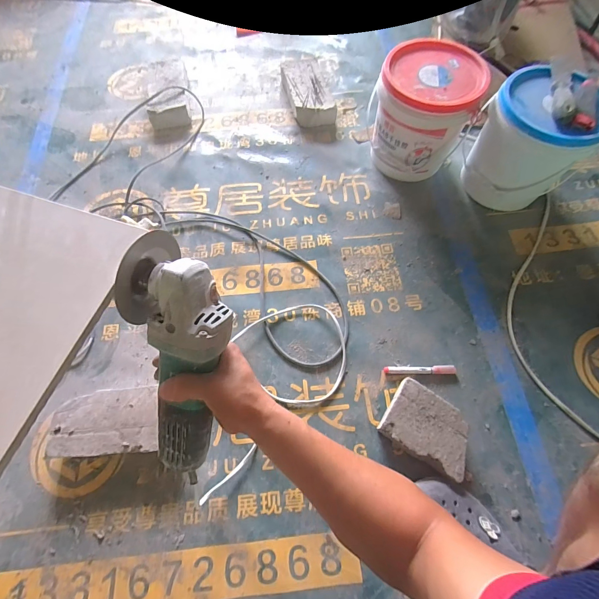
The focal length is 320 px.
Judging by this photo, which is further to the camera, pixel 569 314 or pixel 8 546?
pixel 569 314

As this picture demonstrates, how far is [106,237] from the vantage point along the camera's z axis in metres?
0.294

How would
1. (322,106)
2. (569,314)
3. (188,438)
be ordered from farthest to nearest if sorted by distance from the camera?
(322,106) > (569,314) > (188,438)

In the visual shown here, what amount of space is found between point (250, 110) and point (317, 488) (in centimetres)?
90.8

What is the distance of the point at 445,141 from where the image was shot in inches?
25.98

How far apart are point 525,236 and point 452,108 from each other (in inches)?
12.59

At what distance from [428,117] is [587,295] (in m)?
0.480

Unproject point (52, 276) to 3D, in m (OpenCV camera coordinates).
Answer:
(-0.215, -0.020, 0.277)

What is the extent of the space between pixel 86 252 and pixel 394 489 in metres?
0.379

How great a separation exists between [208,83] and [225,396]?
3.157 feet

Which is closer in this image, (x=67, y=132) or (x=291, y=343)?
(x=291, y=343)

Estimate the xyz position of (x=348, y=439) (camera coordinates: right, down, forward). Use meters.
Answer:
(0.085, 0.243, 0.552)

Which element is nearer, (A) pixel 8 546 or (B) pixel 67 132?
(A) pixel 8 546

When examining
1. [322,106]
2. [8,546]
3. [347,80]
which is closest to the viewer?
[8,546]

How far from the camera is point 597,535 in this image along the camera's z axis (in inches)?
8.82

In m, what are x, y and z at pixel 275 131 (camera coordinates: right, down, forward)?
(-0.064, -0.446, 0.842)

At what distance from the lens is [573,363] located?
1.965 feet

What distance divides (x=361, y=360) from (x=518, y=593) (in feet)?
1.329

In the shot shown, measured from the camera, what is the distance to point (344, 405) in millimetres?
575

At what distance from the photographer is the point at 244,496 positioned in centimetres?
51.7

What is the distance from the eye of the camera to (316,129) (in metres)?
0.837

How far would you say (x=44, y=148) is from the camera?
83.1 cm

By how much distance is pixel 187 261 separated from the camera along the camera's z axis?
31.3 cm
